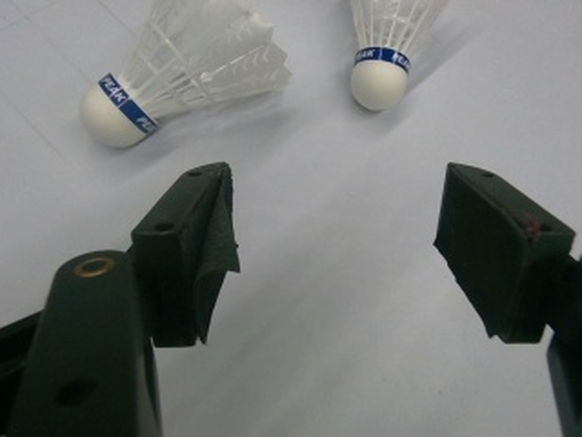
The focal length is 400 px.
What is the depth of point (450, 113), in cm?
20.1
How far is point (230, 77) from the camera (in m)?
0.152
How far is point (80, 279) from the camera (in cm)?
7.0
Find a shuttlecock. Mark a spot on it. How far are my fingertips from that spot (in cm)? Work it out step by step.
Where the fingertips would meet: pixel (334, 201), depth ≈ 10.8 cm
Shuttlecock: pixel (177, 70), depth ≈ 14.6 cm
Ahead = object depth - fingertip depth = 14.6 - 10.8 = 3.8 cm
Right of the fingertips ≈ -5.6 cm
Down from the fingertips ≈ -5.1 cm
Distance = sqrt(ahead^2 + right^2 + down^2) = sqrt(3.8^2 + (-5.6)^2 + (-5.1)^2) = 8.5 cm
